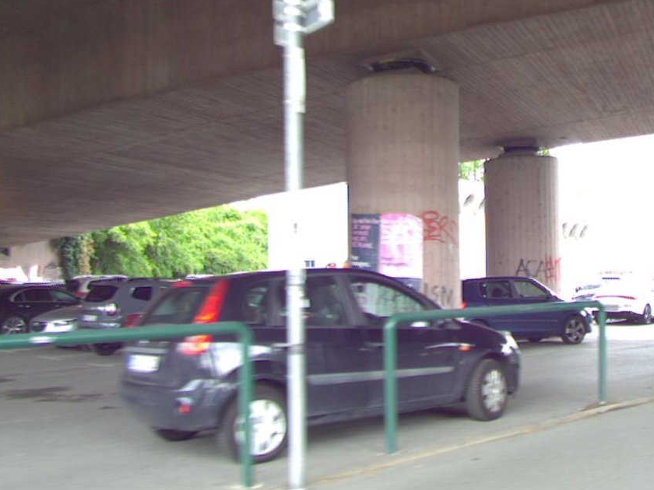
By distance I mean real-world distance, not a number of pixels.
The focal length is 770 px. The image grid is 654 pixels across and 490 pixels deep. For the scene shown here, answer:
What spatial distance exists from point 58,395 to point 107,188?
14.8 m

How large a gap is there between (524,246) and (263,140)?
22.3ft

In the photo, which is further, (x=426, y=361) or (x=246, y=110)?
(x=246, y=110)

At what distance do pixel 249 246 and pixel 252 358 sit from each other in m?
69.0

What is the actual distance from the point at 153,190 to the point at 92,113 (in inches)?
354

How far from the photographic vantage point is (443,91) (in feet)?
41.6

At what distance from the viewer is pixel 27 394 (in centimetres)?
1102

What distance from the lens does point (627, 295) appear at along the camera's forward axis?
81.2 feet

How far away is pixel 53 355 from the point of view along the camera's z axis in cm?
1716

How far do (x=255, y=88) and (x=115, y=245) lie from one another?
4103 centimetres

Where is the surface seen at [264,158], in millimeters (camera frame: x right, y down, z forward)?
(-1624, -2231, 20889)

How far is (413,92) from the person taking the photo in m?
12.4

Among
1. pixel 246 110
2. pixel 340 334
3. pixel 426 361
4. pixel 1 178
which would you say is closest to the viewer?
pixel 340 334

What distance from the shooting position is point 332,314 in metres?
6.49

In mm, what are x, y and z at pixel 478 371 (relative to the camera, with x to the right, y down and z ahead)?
(1420, 1136, 7116)

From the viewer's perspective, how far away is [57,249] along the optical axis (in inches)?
1835

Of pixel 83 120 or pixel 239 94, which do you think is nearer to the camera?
pixel 239 94

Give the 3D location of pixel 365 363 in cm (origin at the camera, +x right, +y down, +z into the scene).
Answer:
(33, 94, 635)

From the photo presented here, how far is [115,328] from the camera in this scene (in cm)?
457

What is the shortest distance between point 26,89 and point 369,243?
904 cm

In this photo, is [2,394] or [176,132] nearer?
[2,394]

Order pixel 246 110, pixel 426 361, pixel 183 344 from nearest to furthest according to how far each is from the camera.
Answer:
1. pixel 183 344
2. pixel 426 361
3. pixel 246 110

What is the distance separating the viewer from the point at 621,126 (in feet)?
59.9
